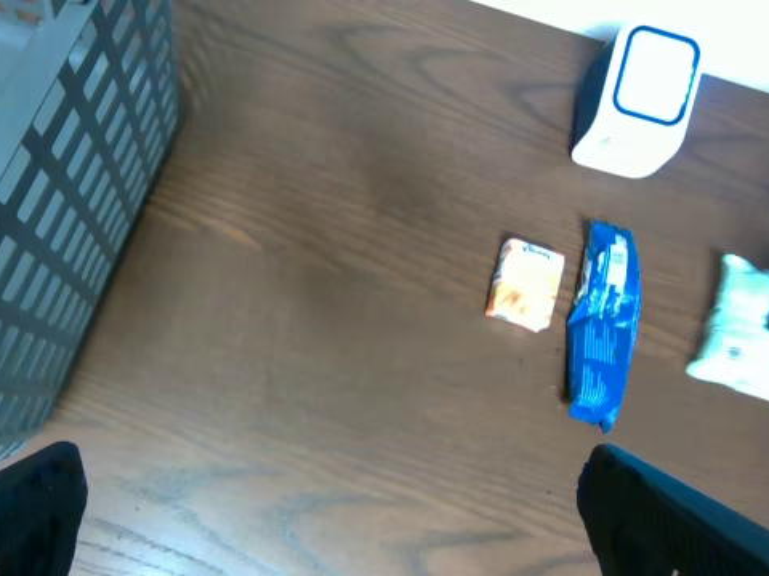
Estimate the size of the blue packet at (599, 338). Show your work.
Real size ≈ 18.2 cm
Opposite edges: (582, 419), (624, 230)
Size in the image = √((624 − 582)² + (419 − 230)²) = 194 px
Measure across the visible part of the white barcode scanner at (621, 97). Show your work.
Real size ≈ 10.8 cm
Opposite edges: (580, 86), (690, 115)
Size in the image = √((690 − 580)² + (115 − 86)²) = 114 px
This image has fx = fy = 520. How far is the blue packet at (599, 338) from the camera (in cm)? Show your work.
Distance from the camera = focal length × real size / size in the image = 520 × 18.2 / 194 = 48.8 cm
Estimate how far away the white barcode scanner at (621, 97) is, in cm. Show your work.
Distance from the camera = focal length × real size / size in the image = 520 × 10.8 / 114 = 49.3 cm
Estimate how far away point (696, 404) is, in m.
0.485
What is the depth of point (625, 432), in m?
0.471
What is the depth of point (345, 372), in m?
0.459
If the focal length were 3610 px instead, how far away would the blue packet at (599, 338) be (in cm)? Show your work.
Distance from the camera = focal length × real size / size in the image = 3610 × 18.2 / 194 = 338.7 cm
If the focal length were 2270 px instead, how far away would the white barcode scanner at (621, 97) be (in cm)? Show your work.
Distance from the camera = focal length × real size / size in the image = 2270 × 10.8 / 114 = 215.1 cm
